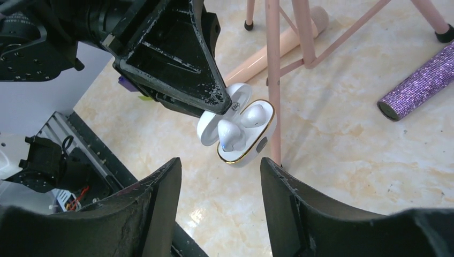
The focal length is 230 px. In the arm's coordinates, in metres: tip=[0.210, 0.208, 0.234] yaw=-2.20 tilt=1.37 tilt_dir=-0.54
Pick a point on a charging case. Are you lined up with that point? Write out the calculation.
Charging case: pixel (237, 158)
Going straight down, the gripper lands at: (228, 167)
Offset right in the picture ≈ 0.007 m
Offset up in the picture ≈ 0.006 m
Picture right, in the arm's axes = (cos(yaw), sin(yaw)) = (cos(-2.20), sin(-2.20)) = (-0.589, -0.808)
Picture up, in the arm's axes = (-sin(yaw), cos(yaw)) = (0.808, -0.589)
Move = offset right * picture right + offset up * picture up = 0.007 * (-0.589, -0.808) + 0.006 * (0.808, -0.589) = (0.001, -0.009) m
Target = tip + move = (0.210, 0.208) + (0.001, -0.009) = (0.211, 0.199) m
Length of the move = sqrt(0.001^2 + (-0.009)^2) = 0.009 m
Lined up (within 0.02 m)? 0.009 < 0.02, so yes
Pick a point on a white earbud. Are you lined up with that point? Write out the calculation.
White earbud: pixel (254, 115)
Going straight down, the gripper lands at: (228, 167)
Offset right in the picture ≈ 0.022 m
Offset up in the picture ≈ 0.033 m
Picture right, in the arm's axes = (cos(yaw), sin(yaw)) = (cos(-2.20), sin(-2.20)) = (-0.589, -0.808)
Picture up, in the arm's axes = (-sin(yaw), cos(yaw)) = (0.808, -0.589)
Move = offset right * picture right + offset up * picture up = 0.022 * (-0.589, -0.808) + 0.033 * (0.808, -0.589) = (0.014, -0.037) m
Target = tip + move = (0.210, 0.208) + (0.014, -0.037) = (0.224, 0.171) m
Length of the move = sqrt(0.014^2 + (-0.037)^2) = 0.040 m
Lined up (within 0.02 m)? 0.040 >= 0.02, so no
